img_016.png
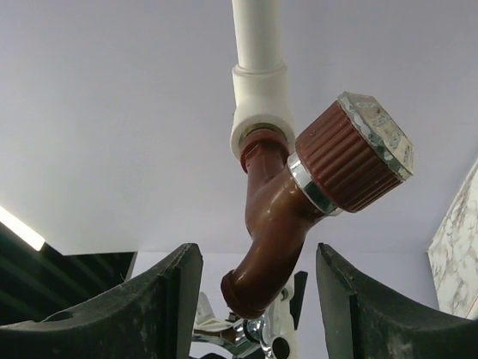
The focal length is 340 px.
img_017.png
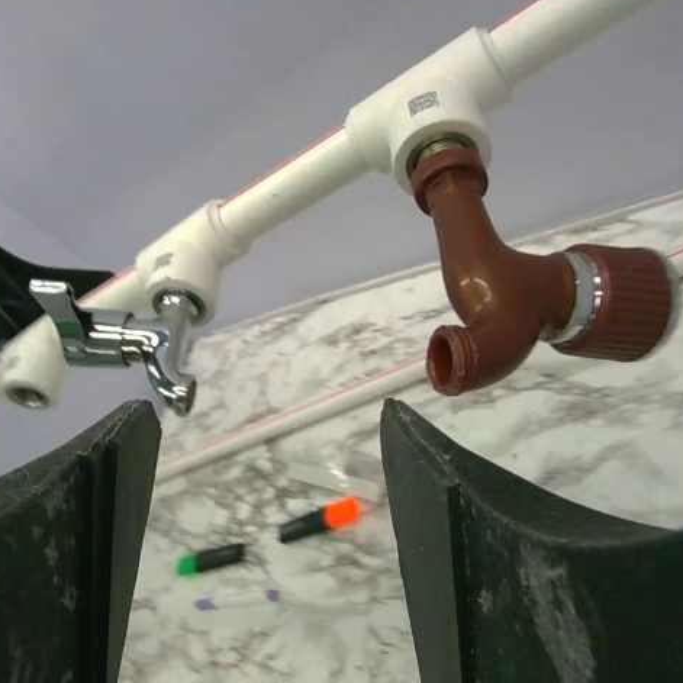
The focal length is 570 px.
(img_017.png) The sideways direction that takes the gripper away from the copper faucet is left.
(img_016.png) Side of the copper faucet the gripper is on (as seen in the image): left
